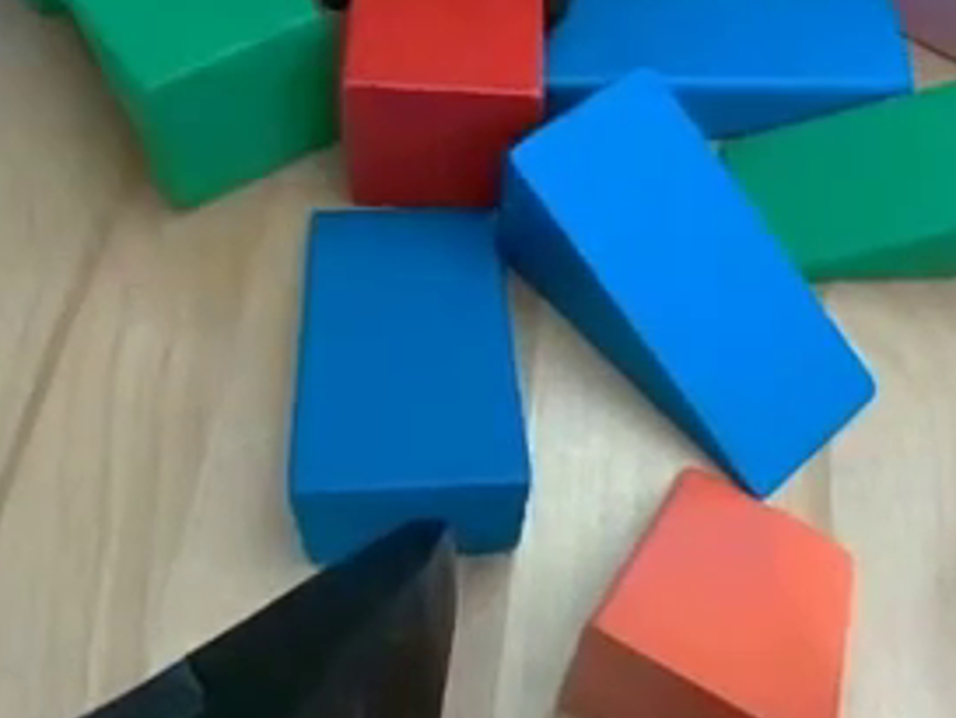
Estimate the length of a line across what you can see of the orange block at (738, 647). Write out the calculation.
True size ≈ 2.8 cm
Opposite edges: (616, 577), (838, 705)
Size in the image = √((838 − 616)² + (705 − 577)²) = 256 px
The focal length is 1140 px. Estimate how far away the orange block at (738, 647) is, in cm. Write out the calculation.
Distance = focal length × true size / size in the image = 1140 × 2.8 / 256 = 12.5 cm
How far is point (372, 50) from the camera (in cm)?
16.5
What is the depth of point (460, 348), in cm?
15.9
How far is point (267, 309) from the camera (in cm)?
17.6
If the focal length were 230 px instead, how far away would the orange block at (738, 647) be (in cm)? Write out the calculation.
Distance = focal length × true size / size in the image = 230 × 2.8 / 256 = 2.5 cm
